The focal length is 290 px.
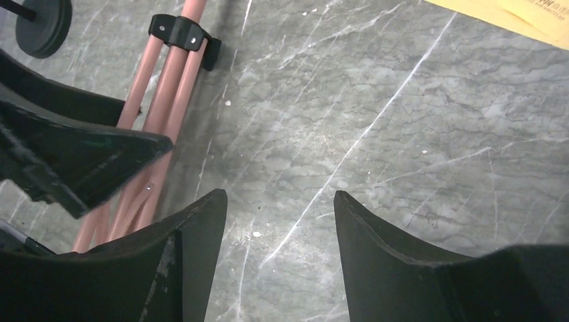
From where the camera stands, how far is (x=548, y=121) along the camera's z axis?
211mm

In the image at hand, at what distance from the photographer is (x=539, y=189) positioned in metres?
0.21

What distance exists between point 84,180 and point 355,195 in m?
0.21

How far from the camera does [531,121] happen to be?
0.705 ft

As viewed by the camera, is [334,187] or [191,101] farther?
[191,101]

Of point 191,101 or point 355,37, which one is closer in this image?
point 355,37

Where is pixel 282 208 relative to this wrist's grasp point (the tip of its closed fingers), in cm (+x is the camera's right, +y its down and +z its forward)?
(-0.1, 2.8, 13.2)

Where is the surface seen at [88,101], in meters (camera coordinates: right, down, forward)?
(-0.188, -0.054, 0.269)

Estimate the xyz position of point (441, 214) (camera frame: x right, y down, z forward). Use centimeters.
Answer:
(12.1, 4.4, 23.0)

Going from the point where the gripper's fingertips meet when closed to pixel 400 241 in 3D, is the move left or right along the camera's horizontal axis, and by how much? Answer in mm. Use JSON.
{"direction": "right", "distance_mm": 37}

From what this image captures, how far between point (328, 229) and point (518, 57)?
20.5cm

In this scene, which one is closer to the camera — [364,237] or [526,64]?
[364,237]

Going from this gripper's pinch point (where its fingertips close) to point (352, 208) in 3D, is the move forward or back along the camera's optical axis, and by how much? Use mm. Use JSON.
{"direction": "back", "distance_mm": 36}

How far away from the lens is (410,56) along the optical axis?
0.25 m

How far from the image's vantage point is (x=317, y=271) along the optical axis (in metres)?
0.26

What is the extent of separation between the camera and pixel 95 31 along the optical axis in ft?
1.37

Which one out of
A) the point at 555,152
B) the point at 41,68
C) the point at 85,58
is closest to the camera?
the point at 555,152

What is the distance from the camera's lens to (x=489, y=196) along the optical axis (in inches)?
8.65

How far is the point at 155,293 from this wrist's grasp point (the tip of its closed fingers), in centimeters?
8.2

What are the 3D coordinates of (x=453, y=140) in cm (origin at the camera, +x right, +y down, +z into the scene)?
(13.2, -1.5, 23.3)

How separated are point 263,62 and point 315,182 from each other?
0.14 metres

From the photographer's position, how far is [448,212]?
0.751 feet

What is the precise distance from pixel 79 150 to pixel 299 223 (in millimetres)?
183

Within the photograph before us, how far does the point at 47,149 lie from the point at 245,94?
0.587 ft

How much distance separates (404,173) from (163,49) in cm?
31.6

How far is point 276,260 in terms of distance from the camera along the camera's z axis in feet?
0.91

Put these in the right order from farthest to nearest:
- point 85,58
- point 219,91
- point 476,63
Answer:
point 85,58 → point 219,91 → point 476,63
